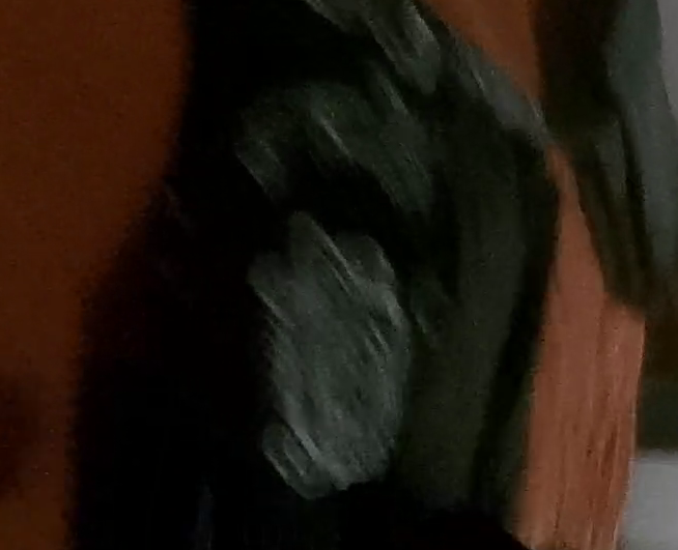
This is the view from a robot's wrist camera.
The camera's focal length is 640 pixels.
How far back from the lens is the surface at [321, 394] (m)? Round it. I'd estimate 0.18 m.
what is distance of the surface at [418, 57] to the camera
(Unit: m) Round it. Approximately 0.24 m.
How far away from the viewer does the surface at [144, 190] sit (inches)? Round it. Looks like 7 in.
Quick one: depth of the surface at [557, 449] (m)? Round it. Looks like 0.49 m.
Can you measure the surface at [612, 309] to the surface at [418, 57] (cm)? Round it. I get 55 cm.
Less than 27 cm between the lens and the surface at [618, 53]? No
